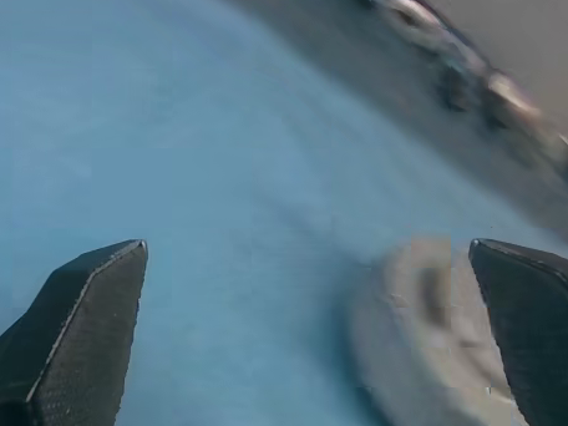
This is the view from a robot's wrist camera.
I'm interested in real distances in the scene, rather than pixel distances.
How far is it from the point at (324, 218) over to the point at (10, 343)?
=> approximately 0.224 m
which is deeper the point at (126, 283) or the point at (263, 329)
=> the point at (263, 329)
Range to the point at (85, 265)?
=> approximately 0.079 m
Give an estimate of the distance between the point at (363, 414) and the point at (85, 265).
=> approximately 0.150 m
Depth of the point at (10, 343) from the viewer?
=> approximately 0.064 m
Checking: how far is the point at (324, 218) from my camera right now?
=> approximately 0.279 m
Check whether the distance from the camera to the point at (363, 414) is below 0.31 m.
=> yes
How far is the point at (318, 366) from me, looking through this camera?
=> approximately 0.197 m
